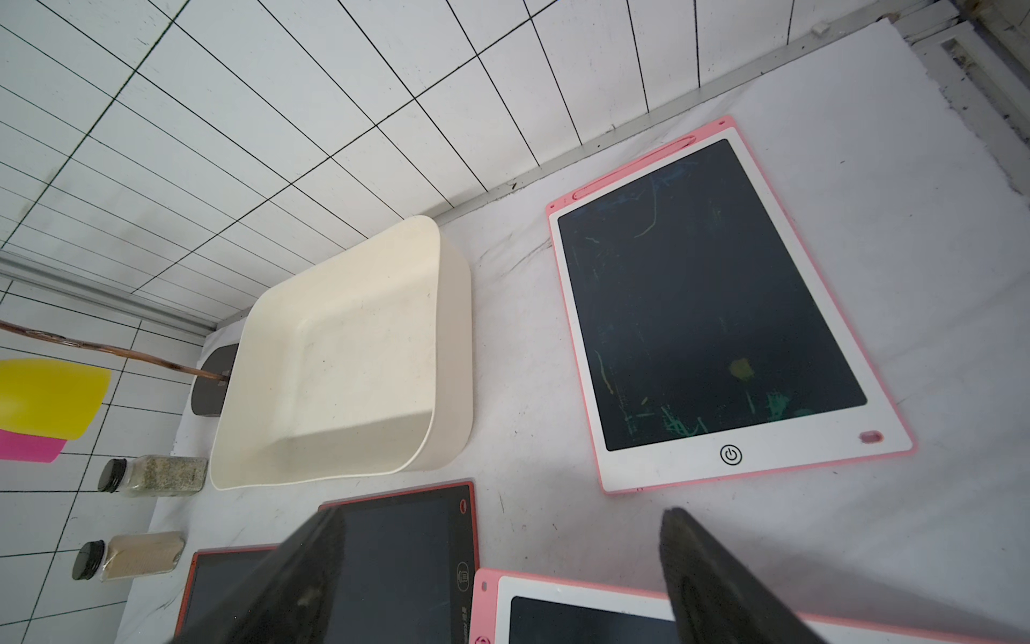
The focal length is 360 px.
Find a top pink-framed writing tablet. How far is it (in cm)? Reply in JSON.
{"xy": [727, 377], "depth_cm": 26.9}
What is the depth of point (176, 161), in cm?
43.8
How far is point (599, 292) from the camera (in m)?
0.342
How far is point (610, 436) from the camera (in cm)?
29.6
